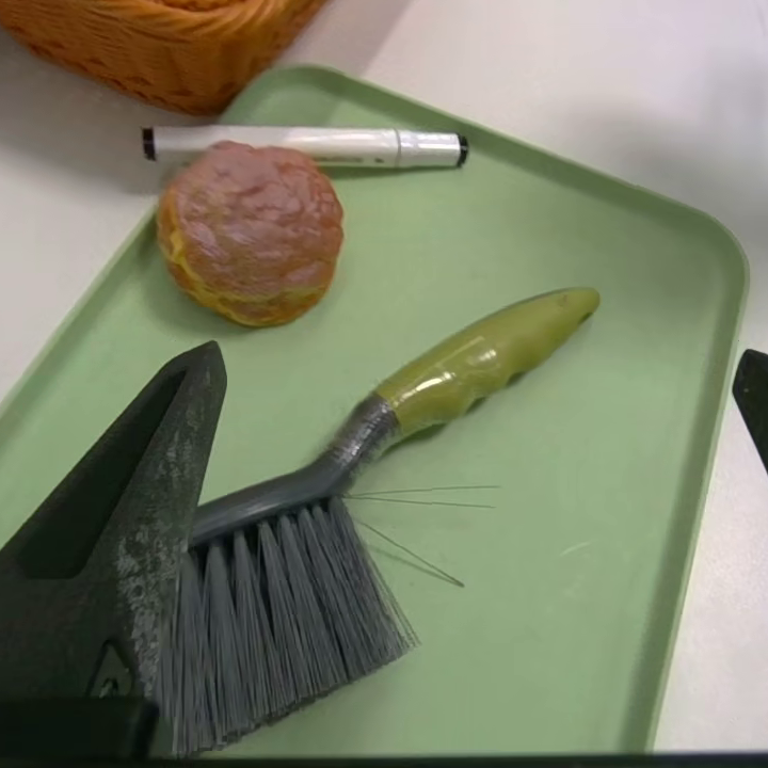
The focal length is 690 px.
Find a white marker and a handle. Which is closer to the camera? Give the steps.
White marker: at (372, 147), depth ≈ 32.7 cm
Handle: at (505, 345), depth ≈ 27.8 cm
Comparison: 27.8 < 32.7
Closer to the camera: handle
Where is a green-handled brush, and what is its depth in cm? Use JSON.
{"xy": [287, 627], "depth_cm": 20.9}
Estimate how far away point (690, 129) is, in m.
0.385
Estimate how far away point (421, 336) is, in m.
0.307
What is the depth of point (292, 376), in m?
0.291
